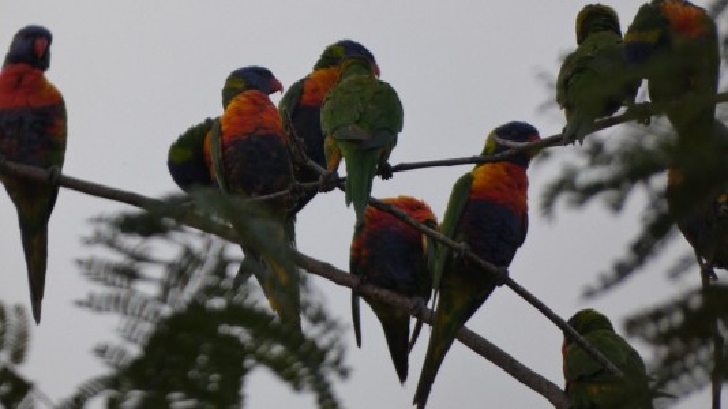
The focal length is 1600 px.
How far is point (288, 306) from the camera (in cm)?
76.1
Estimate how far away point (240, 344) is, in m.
0.741
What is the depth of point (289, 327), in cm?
74.9
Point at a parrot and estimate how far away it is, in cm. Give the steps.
Pixel: (247, 175)
Endpoints: (228, 77), (299, 327)
Size in the image = √((299 − 228)² + (327 − 77)²) = 260 px
Actual size ≈ 24.5 cm
Distance = focal length × actual size ÷ size in the image = 1600 × 24.5 ÷ 260 = 150.8 cm
